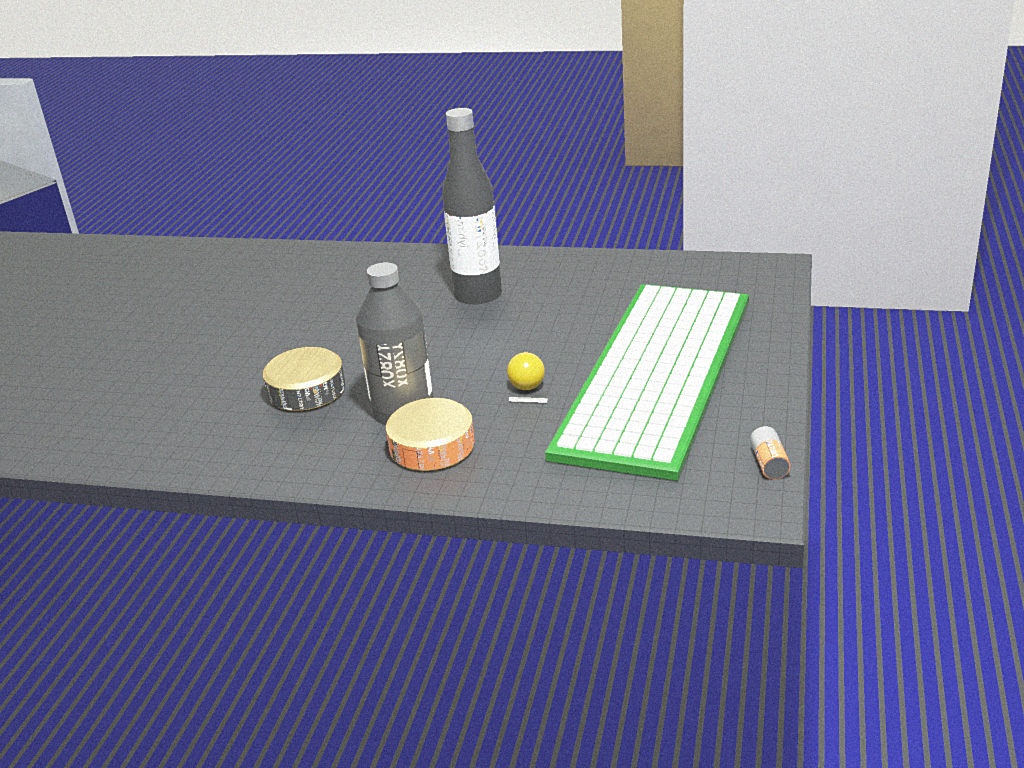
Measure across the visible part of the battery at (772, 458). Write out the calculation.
Actual size ≈ 5.2 cm
Endpoints: (760, 428), (780, 477)
Size in pixels = √((780 − 760)² + (477 − 428)²) = 53 px
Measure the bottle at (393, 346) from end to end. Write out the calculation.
Actual size ≈ 14.7 cm
Endpoints: (380, 263), (403, 405)
Size in pixels = √((403 − 380)² + (405 − 263)²) = 144 px
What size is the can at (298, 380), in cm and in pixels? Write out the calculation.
Actual size ≈ 8.3 cm
Endpoints: (265, 386), (343, 372)
Size in pixels = √((343 − 265)² + (386 − 372)²) = 79 px
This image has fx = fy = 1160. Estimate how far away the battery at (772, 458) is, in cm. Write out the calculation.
Distance from the camera = focal length × actual size / size in pixels = 1160 × 5.2 / 53 = 113.8 cm
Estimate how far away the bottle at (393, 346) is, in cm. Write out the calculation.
Distance from the camera = focal length × actual size / size in pixels = 1160 × 14.7 / 144 = 118.4 cm
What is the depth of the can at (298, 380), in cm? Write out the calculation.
Distance from the camera = focal length × actual size / size in pixels = 1160 × 8.3 / 79 = 121.9 cm
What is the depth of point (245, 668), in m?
2.223
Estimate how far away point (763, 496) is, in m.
1.049
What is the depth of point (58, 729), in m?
2.127
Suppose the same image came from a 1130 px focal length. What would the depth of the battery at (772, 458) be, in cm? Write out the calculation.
Distance from the camera = focal length × actual size / size in pixels = 1130 × 5.2 / 53 = 110.9 cm
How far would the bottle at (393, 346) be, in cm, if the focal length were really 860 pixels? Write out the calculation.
Distance from the camera = focal length × actual size / size in pixels = 860 × 14.7 / 144 = 87.8 cm
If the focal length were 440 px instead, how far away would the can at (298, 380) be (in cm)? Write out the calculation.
Distance from the camera = focal length × actual size / size in pixels = 440 × 8.3 / 79 = 46.2 cm
